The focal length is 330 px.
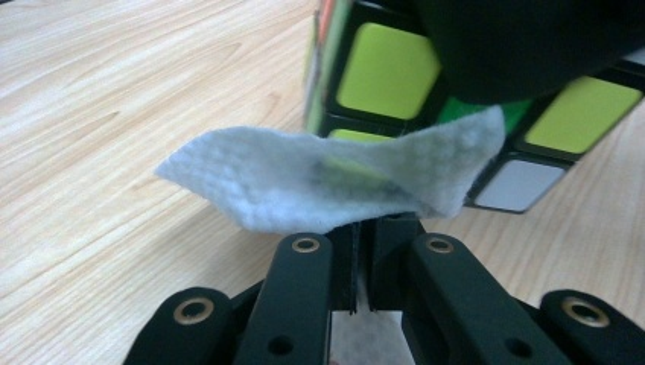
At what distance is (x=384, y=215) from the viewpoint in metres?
0.081

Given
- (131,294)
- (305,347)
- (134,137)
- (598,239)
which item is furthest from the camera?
(134,137)

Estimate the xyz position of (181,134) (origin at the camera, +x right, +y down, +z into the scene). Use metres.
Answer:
(-0.079, -0.027, 0.186)

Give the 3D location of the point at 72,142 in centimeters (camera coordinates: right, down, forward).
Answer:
(-13.8, -2.2, 18.0)

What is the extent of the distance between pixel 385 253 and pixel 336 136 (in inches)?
1.43

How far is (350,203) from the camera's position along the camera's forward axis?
8.5 centimetres

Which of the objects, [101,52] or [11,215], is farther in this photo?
[101,52]

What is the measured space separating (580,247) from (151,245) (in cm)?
19.3

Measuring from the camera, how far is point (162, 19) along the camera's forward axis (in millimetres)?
262

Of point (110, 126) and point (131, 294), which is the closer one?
point (131, 294)

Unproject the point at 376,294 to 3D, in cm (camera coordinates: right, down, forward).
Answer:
(1.3, 2.7, 8.1)

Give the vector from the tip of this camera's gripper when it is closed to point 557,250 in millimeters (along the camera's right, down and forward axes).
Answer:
(97, 23, 35)

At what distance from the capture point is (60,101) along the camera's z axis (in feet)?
0.658

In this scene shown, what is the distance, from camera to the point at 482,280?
0.061 meters

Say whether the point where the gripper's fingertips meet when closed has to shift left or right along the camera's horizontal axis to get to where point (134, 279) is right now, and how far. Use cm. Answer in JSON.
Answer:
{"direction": "left", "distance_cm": 8.7}

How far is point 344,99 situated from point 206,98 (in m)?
0.146

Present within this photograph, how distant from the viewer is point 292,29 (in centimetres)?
25.6

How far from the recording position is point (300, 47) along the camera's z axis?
0.241 metres

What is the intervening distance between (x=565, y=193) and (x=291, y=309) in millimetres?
173

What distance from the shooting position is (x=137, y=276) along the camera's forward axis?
0.137m

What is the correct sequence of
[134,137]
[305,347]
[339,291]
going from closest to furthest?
[305,347]
[339,291]
[134,137]

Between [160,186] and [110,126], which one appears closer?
[160,186]

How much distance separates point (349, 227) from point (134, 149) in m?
0.148

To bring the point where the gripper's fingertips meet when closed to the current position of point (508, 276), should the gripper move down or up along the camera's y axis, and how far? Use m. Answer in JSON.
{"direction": "down", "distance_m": 0.033}

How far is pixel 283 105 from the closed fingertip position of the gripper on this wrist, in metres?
0.110

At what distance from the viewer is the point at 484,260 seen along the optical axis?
145 mm

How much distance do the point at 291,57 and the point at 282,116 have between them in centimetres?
6.2
